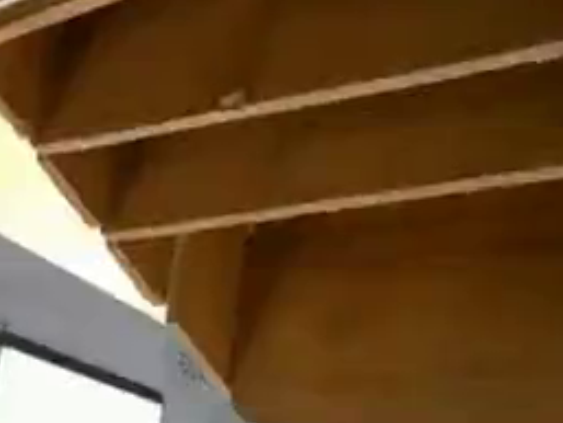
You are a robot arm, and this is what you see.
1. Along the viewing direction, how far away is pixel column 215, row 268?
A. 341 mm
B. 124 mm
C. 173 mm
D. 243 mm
D
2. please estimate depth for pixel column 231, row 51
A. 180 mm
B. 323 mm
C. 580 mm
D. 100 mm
A
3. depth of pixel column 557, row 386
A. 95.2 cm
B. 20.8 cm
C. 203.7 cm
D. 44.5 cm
B
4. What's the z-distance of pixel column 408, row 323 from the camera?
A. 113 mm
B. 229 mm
B
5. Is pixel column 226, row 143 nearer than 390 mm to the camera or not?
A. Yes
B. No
A
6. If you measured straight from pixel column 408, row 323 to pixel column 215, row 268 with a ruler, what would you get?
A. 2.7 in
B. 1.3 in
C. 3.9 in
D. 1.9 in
D
